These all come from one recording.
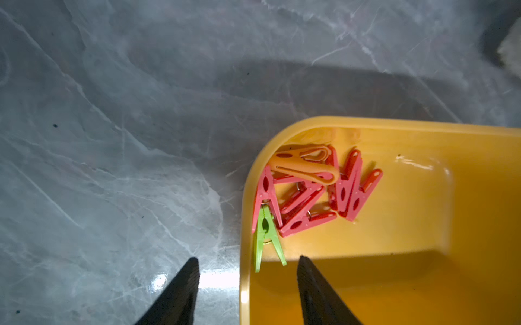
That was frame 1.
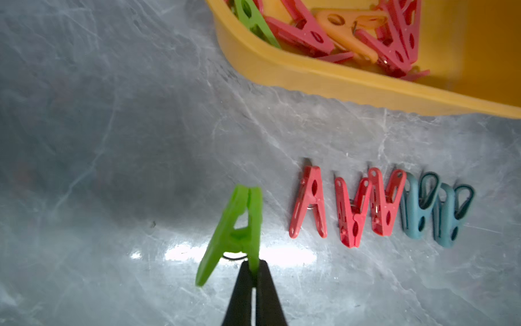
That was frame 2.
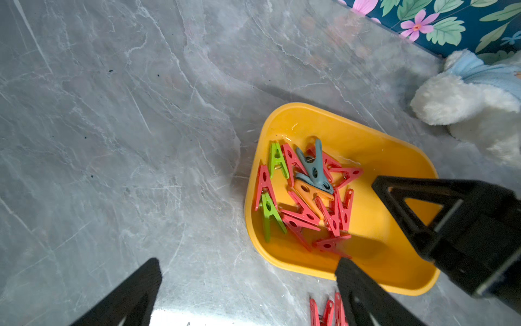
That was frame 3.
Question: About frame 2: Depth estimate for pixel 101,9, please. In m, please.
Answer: about 0.128 meters

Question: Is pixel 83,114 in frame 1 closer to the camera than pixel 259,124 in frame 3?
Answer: yes

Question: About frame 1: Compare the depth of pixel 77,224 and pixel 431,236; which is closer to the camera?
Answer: pixel 77,224

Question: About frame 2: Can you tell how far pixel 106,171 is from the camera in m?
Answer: about 0.134 meters

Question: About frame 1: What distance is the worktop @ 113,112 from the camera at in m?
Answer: about 0.145 meters

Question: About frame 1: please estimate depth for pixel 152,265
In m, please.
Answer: about 0.156 meters

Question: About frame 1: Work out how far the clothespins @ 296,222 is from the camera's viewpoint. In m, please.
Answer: about 0.165 meters

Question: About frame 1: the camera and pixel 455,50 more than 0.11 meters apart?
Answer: yes

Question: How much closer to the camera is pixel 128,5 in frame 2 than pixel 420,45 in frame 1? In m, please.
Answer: 0.058 meters

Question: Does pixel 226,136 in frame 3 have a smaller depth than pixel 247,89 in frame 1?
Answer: no

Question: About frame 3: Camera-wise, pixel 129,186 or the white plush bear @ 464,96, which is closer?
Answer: pixel 129,186

